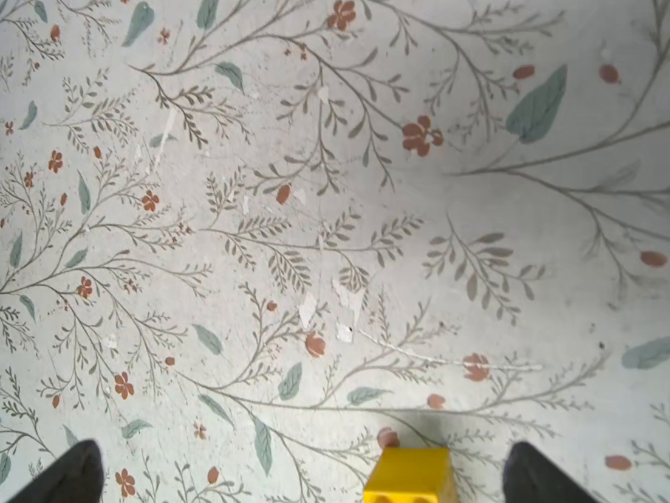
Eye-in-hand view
Q1. Need the closer of pixel (x=109, y=414) and pixel (x=413, y=258) to the camera.
A) pixel (x=413, y=258)
B) pixel (x=109, y=414)
A1. A)

Q2. Need the closer of pixel (x=590, y=434) and pixel (x=158, y=260) to the camera.
A) pixel (x=590, y=434)
B) pixel (x=158, y=260)
A2. A)

Q3. Need the closer of pixel (x=186, y=36) and pixel (x=483, y=131) to the camera.
A) pixel (x=186, y=36)
B) pixel (x=483, y=131)
A3. B)

Q4. Give an estimate of the distance between pixel (x=109, y=414) and pixel (x=413, y=258).
A) 24.2 cm
B) 15.5 cm
A4. A)

Q5. How far off is pixel (x=494, y=421) from whoever took this picture?
A) 32.5 cm
B) 19.6 cm
A5. B)

Q6. how far between pixel (x=494, y=421) and pixel (x=186, y=36)
A) 26.7 cm
B) 42.7 cm
C) 16.7 cm
A6. A)

